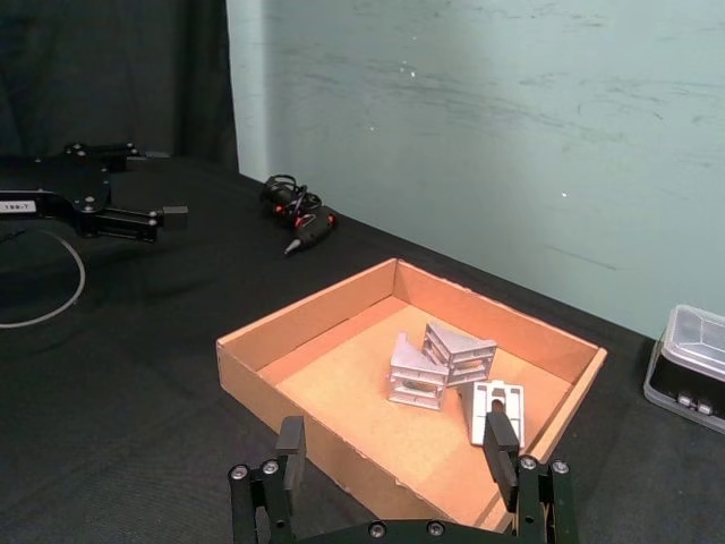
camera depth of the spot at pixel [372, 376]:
33.7 cm
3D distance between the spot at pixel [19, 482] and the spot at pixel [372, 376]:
21.9 cm
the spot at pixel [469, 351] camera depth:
32.1 cm
